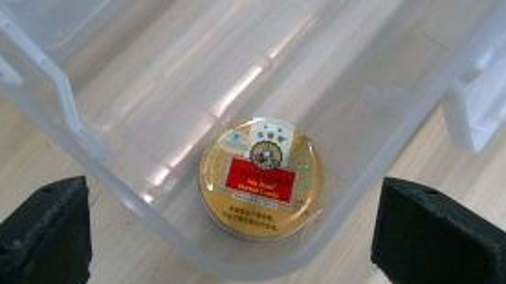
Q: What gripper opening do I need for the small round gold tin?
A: 2.7 in
